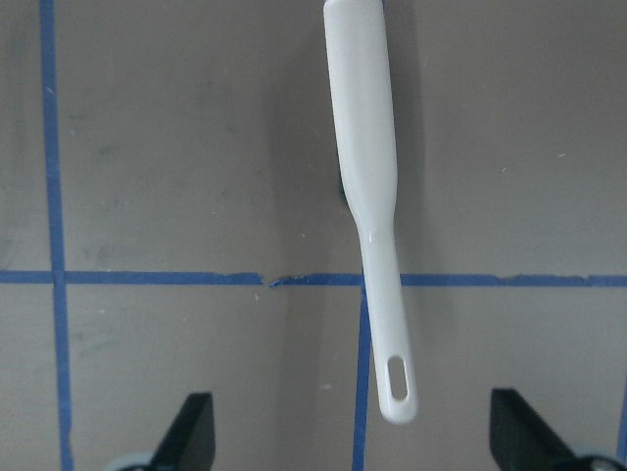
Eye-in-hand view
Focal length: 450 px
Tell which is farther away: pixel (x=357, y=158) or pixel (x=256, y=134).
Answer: pixel (x=256, y=134)
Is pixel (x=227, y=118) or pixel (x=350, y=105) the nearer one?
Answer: pixel (x=350, y=105)
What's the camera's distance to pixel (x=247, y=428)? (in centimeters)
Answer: 37.4
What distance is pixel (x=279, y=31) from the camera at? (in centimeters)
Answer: 33.1
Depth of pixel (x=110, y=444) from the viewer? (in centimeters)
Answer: 36.8
